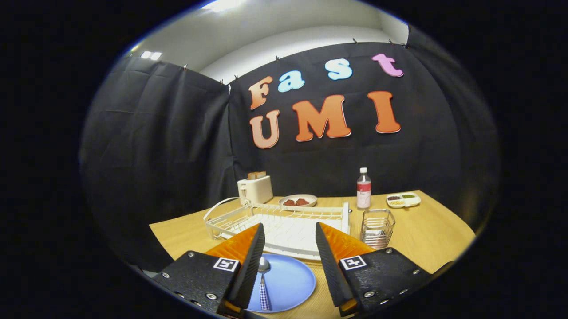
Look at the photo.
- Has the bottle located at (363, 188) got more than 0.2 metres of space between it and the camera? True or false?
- True.
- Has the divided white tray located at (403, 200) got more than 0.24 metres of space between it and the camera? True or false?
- True.
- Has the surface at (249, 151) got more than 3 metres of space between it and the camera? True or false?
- False.
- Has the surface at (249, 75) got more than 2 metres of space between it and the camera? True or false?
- False.
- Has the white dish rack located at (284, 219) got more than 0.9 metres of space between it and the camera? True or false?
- False.
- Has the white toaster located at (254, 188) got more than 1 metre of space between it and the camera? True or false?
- False.
